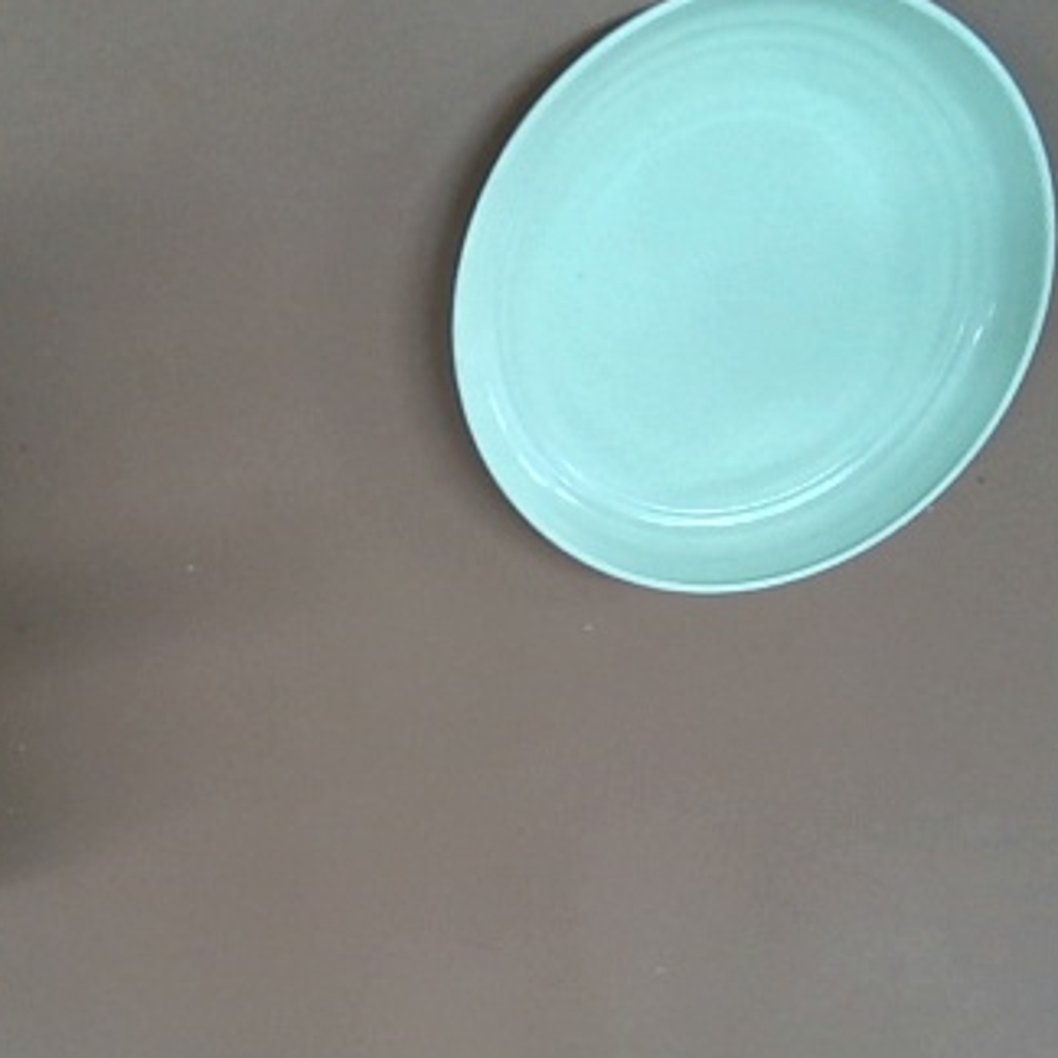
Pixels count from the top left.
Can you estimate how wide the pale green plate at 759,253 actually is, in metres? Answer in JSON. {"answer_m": 0.198}
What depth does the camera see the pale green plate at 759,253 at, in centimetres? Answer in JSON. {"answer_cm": 41.5}
